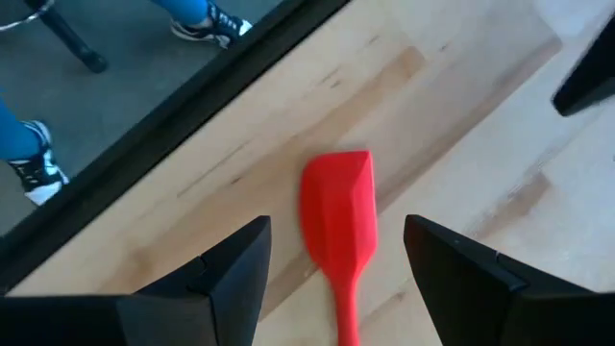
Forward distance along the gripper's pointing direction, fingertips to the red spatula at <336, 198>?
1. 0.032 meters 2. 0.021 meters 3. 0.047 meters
3. 0.047 meters
